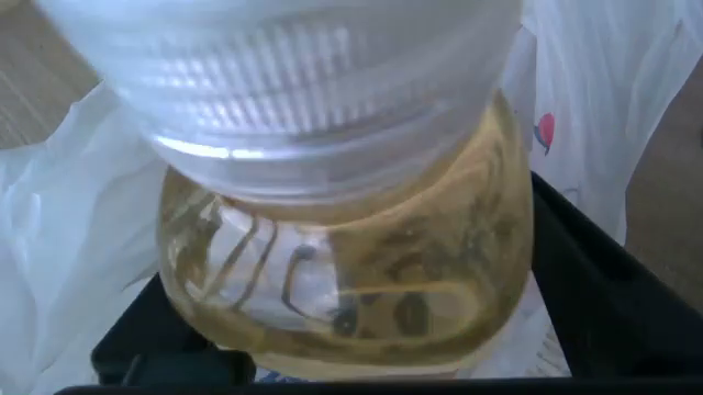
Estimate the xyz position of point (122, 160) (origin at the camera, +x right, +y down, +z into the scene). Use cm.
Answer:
(-11.2, -1.8, 17.5)

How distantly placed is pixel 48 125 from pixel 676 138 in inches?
16.72

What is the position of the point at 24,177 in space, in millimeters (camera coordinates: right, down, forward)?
(-139, -8, 151)

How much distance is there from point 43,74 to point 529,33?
371 millimetres

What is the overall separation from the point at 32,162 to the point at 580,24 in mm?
251

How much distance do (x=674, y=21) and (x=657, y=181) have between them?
0.352ft

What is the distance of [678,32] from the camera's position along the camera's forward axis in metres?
0.129

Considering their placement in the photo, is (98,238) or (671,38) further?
(98,238)

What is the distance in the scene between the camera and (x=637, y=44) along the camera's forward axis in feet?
0.459

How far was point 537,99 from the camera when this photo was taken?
0.645 ft

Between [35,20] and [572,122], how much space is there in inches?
18.02

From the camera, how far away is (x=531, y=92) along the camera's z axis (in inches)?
7.98

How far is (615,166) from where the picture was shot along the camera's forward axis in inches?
5.68

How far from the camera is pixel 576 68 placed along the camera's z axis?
16.8 cm

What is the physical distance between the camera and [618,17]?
0.145 meters

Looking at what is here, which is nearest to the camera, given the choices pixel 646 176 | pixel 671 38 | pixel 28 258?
pixel 671 38

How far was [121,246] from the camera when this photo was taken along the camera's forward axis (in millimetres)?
177

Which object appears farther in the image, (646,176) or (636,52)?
(646,176)

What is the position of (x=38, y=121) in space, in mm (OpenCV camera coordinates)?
(-236, -57, 269)

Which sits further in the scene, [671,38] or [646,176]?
[646,176]

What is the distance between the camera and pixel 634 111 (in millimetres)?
141

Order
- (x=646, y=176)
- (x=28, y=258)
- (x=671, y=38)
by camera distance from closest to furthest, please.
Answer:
(x=671, y=38) < (x=28, y=258) < (x=646, y=176)

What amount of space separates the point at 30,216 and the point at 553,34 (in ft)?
0.868
